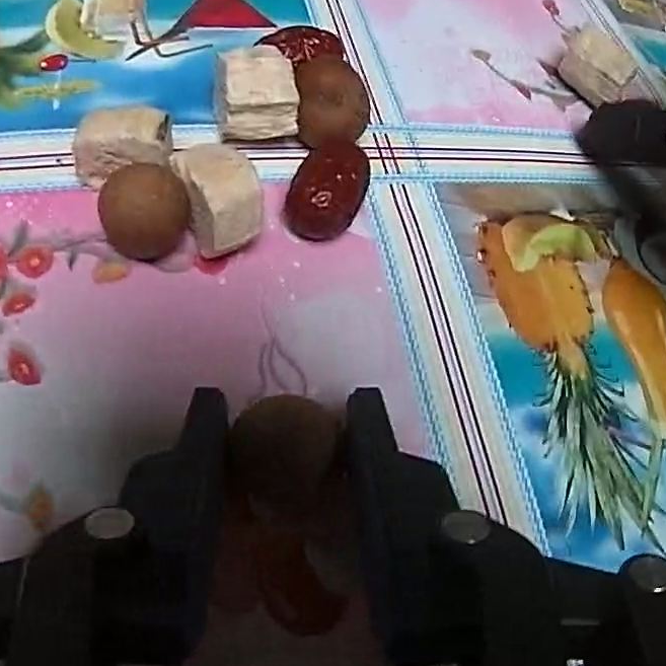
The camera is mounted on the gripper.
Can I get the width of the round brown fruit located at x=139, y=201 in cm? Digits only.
2.0
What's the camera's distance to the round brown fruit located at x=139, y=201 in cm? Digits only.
13.3
